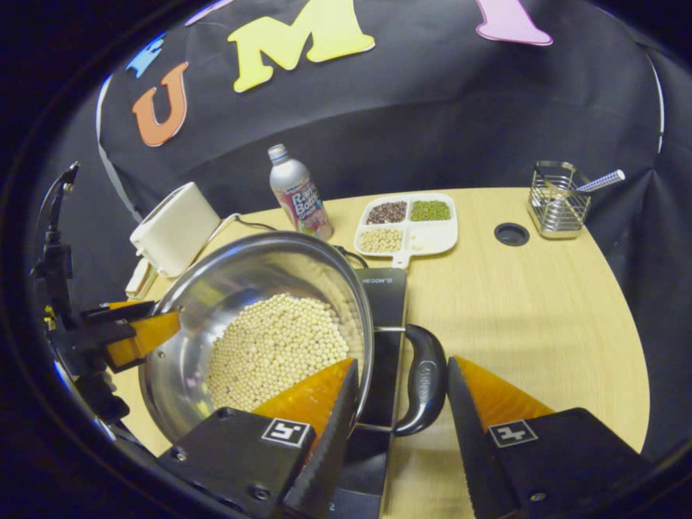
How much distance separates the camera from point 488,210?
1.170ft

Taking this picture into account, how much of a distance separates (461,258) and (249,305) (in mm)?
274

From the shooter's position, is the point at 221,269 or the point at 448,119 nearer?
the point at 221,269

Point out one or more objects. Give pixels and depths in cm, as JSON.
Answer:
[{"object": "induction cooktop", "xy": [382, 323], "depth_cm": 23.5}]

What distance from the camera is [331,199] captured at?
2.192 feet

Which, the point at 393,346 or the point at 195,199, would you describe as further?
the point at 195,199

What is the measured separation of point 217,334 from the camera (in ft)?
0.879

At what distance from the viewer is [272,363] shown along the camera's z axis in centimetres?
21.9

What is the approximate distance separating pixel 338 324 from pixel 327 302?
27 millimetres

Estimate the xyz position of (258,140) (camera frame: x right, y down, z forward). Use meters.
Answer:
(-0.244, -0.342, 0.563)

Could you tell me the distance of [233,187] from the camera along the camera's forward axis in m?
0.699

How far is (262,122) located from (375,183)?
348mm

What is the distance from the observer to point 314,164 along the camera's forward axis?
1.952ft

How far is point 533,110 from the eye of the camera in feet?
1.051

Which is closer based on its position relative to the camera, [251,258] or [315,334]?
[315,334]

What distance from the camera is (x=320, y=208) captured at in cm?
41.2

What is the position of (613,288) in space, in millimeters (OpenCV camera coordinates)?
(326, 40, 178)

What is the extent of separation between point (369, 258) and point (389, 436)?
269mm
